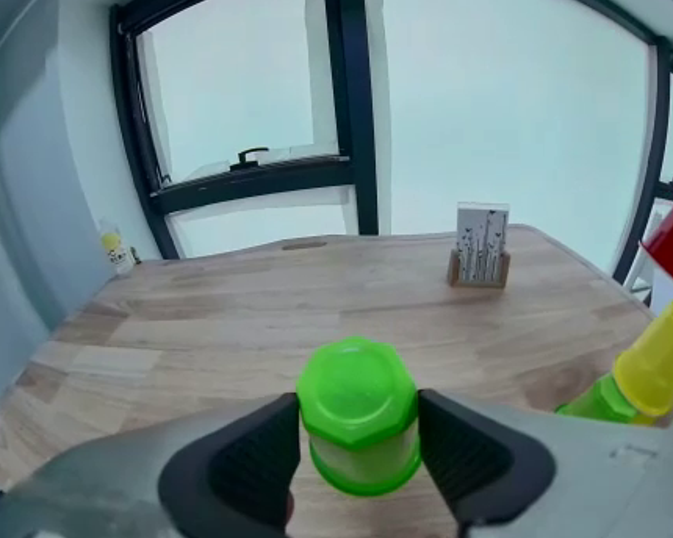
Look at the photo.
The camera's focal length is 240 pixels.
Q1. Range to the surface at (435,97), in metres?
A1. 0.706 meters.

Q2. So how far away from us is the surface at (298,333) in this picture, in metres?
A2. 0.347 meters.

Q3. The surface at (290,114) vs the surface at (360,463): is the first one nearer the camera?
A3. No.

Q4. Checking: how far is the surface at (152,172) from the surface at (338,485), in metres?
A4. 1.188 meters.

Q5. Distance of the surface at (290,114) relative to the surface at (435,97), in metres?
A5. 0.537 meters.

